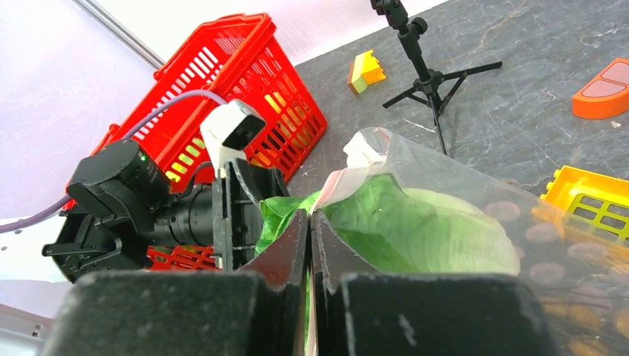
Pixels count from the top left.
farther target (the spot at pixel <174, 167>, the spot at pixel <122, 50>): the spot at pixel <122, 50>
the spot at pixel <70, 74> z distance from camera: 828 millimeters
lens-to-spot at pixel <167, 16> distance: 869 millimeters
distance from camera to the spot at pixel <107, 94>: 895 millimeters
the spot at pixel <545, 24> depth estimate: 472 millimeters
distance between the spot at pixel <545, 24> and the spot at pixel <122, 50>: 1035 millimeters
